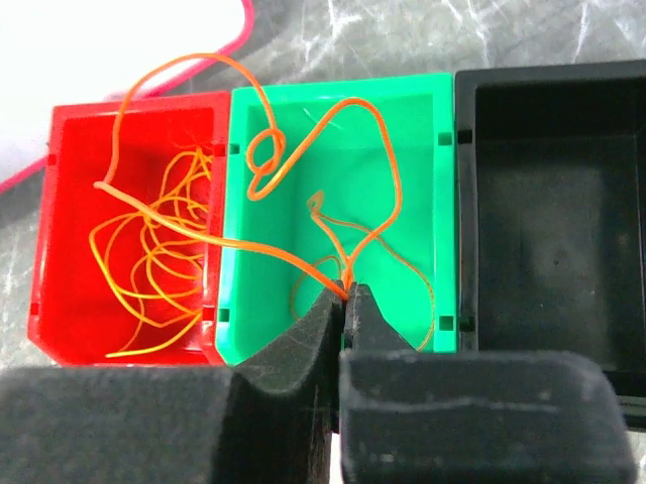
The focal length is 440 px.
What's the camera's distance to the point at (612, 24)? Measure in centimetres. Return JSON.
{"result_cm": 26.6}
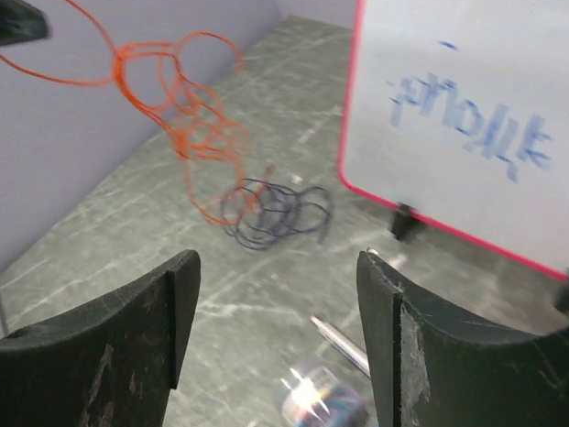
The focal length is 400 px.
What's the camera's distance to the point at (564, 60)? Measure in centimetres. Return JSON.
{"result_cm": 27.0}
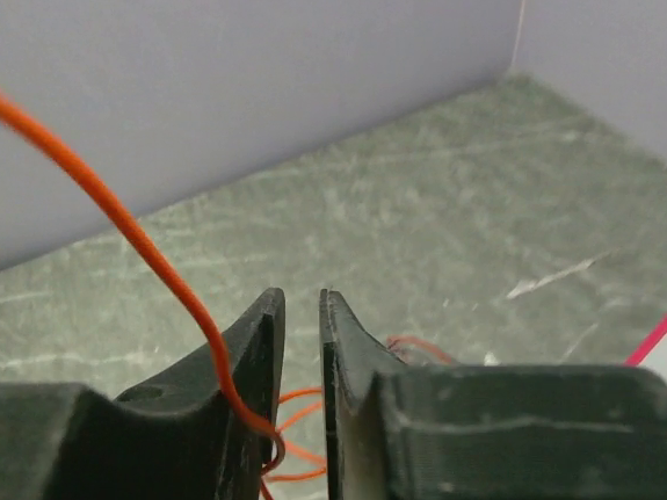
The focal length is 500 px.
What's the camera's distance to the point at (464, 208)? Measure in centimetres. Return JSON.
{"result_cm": 49.5}
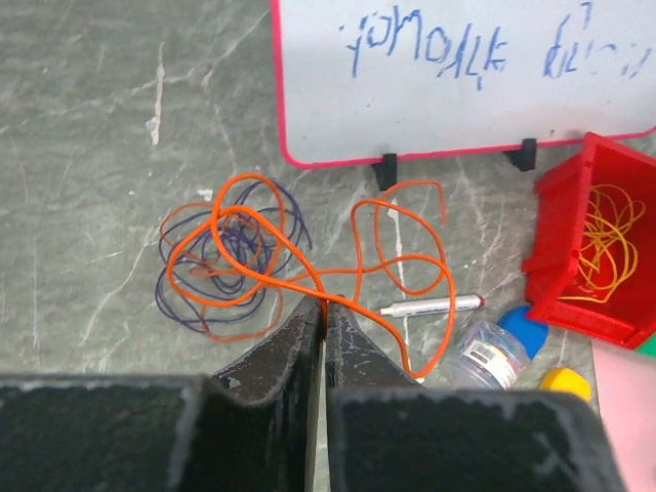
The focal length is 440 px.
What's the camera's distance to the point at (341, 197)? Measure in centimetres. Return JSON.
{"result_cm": 43.1}
